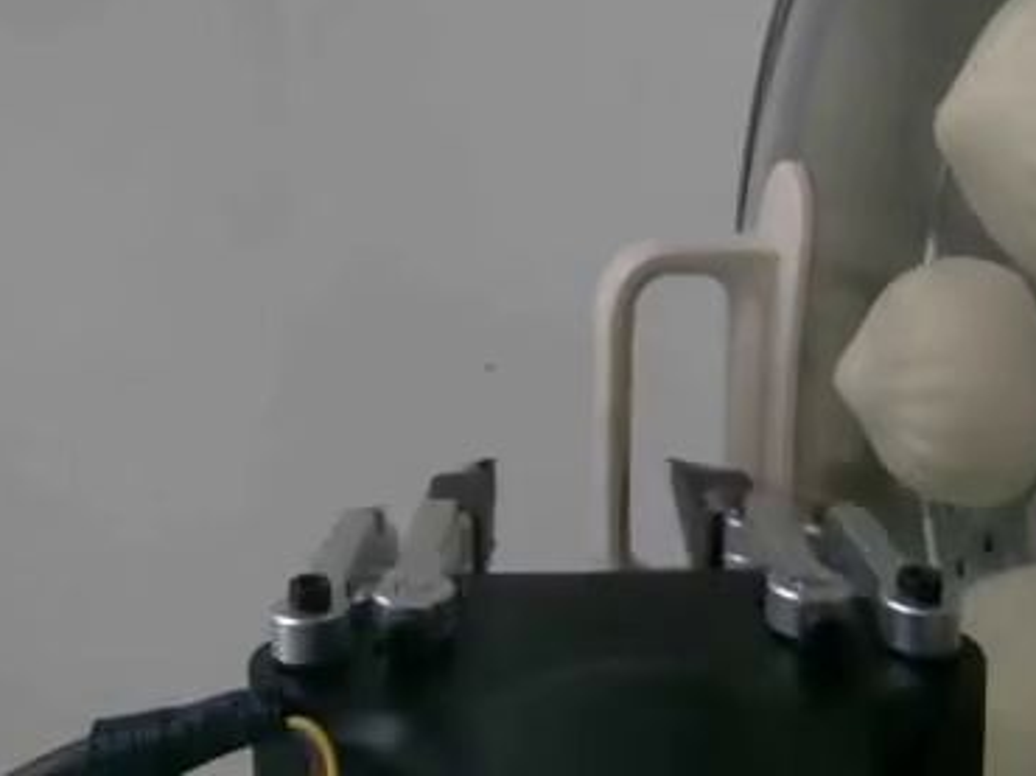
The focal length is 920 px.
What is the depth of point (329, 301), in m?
0.554
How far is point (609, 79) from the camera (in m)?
0.540
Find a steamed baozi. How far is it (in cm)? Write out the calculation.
Position in the image: (950, 368)
Edges: (897, 278), (1022, 491)
Size in pixels = √((1022 − 897)² + (491 − 278)²) = 247 px
Real size ≈ 7.1 cm
Depth = focal length × real size ÷ size in pixels = 920 × 7.1 ÷ 247 = 26.4 cm
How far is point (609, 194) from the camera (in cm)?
54.8
